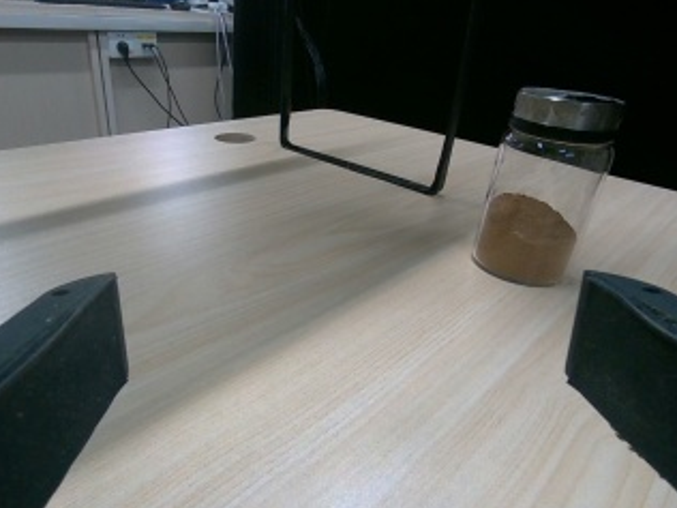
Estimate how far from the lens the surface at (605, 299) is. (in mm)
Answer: 82 mm
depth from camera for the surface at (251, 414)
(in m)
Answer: 0.178 m
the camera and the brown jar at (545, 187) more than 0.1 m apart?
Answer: yes
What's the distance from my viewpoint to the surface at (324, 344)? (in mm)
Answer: 221 mm
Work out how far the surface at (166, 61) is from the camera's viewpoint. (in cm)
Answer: 163.4 cm
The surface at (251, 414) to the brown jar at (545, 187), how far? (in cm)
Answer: 19.8 cm
